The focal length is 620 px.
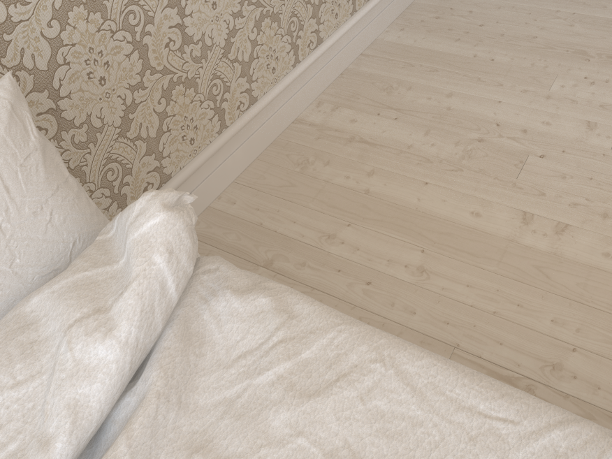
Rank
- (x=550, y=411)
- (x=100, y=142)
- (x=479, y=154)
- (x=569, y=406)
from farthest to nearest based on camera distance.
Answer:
(x=479, y=154) → (x=100, y=142) → (x=569, y=406) → (x=550, y=411)

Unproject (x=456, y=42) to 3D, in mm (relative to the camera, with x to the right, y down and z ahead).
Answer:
(547, -678, 2167)

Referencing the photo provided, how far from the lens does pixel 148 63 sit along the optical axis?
1.35 metres

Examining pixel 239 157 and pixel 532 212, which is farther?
pixel 239 157

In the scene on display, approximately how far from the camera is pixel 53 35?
1.13 meters

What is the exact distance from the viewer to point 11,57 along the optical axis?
3.52ft

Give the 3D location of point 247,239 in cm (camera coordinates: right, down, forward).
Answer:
(-15, 2, 159)

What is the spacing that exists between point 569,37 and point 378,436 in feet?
6.21

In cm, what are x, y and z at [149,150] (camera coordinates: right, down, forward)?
(-37, -19, 145)

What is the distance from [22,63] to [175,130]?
0.45 m

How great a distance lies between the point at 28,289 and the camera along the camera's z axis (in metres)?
0.81

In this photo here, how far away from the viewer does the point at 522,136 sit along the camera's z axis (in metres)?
1.75

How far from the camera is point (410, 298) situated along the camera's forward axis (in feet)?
4.59

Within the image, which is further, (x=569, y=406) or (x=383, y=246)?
(x=383, y=246)

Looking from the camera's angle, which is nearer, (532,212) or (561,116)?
(532,212)

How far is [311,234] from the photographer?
1574 mm

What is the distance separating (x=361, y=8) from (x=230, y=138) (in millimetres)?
795

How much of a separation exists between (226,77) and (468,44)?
3.30 feet

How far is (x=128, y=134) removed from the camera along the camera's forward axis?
137cm

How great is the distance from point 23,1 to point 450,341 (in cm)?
105

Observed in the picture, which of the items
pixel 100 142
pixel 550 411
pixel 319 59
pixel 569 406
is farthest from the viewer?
pixel 319 59

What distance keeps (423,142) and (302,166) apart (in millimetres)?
363

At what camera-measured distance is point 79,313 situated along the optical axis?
2.35ft
